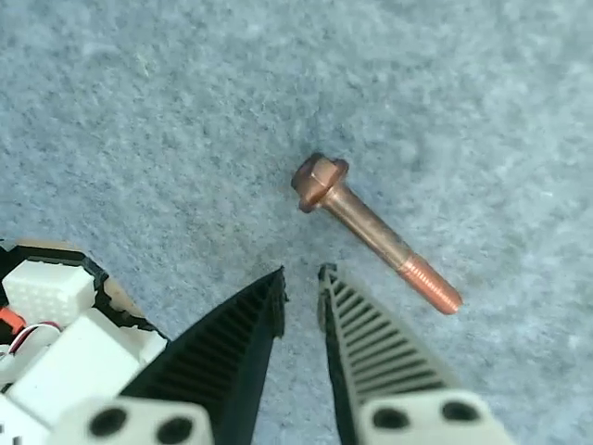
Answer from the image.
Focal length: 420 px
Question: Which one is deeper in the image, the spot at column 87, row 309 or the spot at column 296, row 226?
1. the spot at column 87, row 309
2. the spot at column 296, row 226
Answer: 1

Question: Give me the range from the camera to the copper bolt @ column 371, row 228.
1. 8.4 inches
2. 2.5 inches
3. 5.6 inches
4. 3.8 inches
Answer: 3

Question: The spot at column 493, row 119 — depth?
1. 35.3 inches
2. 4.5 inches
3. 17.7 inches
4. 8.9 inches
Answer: 2

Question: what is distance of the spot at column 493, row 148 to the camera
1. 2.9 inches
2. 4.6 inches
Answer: 2

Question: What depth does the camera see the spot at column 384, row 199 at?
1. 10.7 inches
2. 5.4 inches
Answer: 2

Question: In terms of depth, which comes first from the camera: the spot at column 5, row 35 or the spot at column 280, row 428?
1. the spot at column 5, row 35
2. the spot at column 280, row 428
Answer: 1

